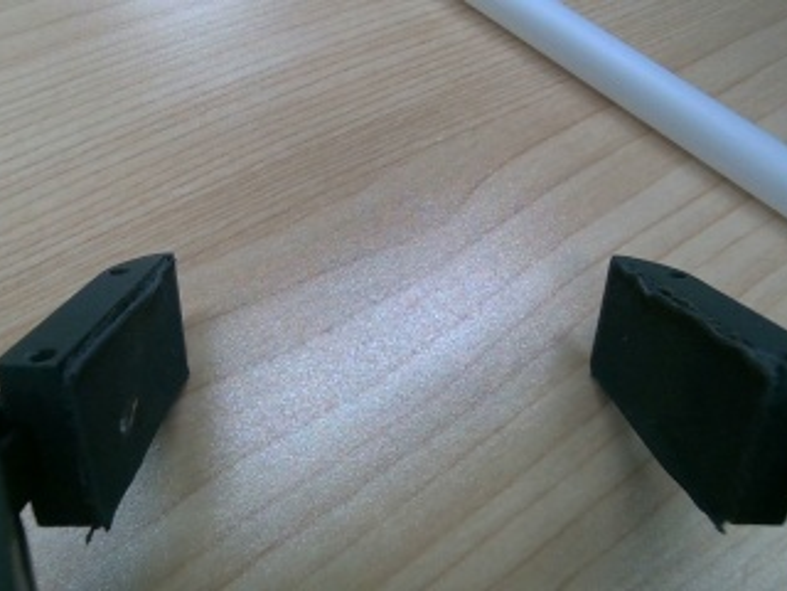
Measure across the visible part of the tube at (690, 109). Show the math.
Physical span ≈ 1.2 cm
Edges: (671, 138), (701, 93)
Span in pixels = sqrt((701 - 671)^2 + (138 - 93)^2) = 54 px
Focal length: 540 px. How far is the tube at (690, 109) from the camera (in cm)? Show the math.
Distance = focal length * physical span / span in pixels = 540 * 1.2 / 54 = 12.0 cm
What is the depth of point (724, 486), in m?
0.062
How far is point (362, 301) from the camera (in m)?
0.108
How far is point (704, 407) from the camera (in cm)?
6.5
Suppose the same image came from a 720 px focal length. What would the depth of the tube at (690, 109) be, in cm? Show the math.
Distance = focal length * physical span / span in pixels = 720 * 1.2 / 54 = 16.0 cm
